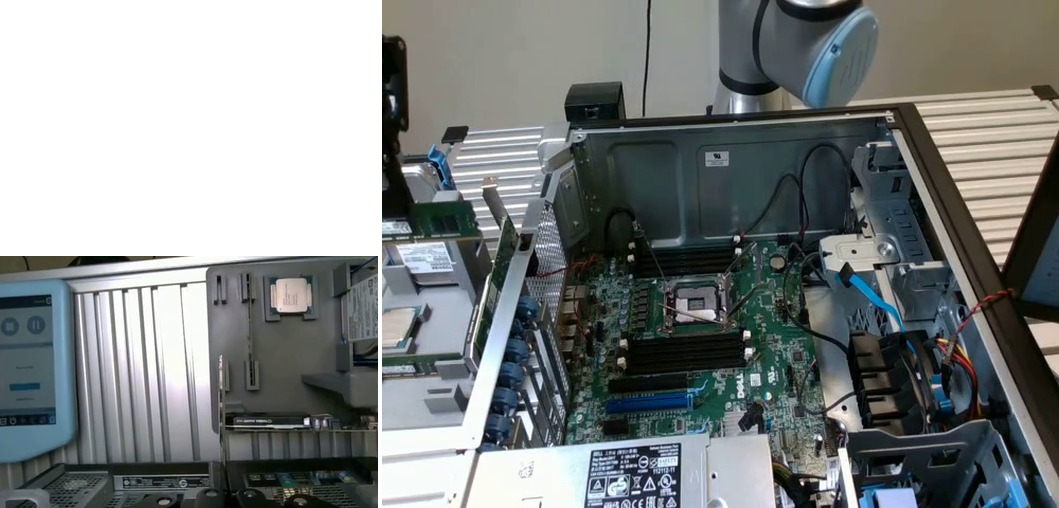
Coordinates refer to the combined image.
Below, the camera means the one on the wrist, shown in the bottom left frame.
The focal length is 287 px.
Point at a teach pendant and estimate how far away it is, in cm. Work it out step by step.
Position in the image: (13, 360)
Opposite edges: (23, 283), (23, 459)
Size in the image = 459 - 283 = 176 px
Actual size: about 22.1 cm
Depth = focal length * actual size / size in the image = 287 * 22.1 / 176 = 36.0 cm
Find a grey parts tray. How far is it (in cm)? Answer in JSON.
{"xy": [289, 367], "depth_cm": 36.5}
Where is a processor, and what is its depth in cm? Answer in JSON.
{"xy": [291, 294], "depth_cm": 35.1}
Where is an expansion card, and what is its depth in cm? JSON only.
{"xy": [275, 421], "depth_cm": 29.4}
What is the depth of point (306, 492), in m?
0.304
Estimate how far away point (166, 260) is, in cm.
38.1
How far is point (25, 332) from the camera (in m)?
0.360
